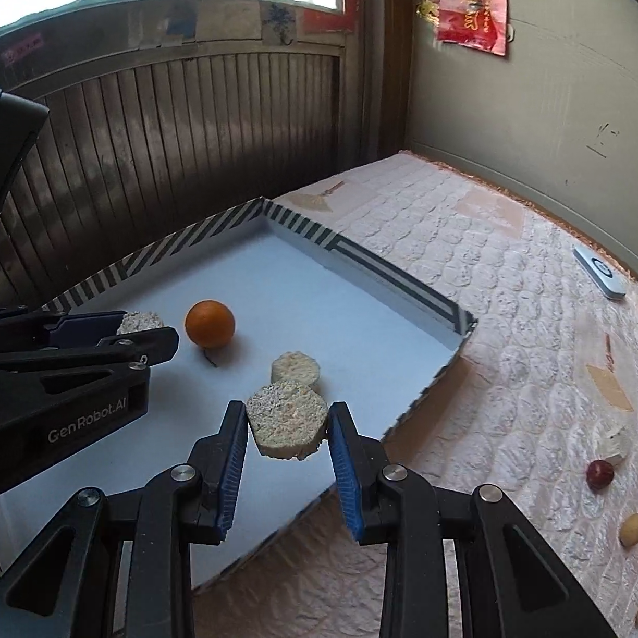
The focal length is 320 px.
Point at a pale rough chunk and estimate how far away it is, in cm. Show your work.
Location: (285, 413)
Opposite edges: (252, 431), (326, 408)
Apparent size = √((326 - 252)² + (431 - 408)²) = 77 px
Real size ≈ 2.8 cm
Depth = focal length × real size / apparent size = 320 × 2.8 / 77 = 11.6 cm
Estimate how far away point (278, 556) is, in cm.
12.9
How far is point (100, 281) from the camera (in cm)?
22.9
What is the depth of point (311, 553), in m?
0.129
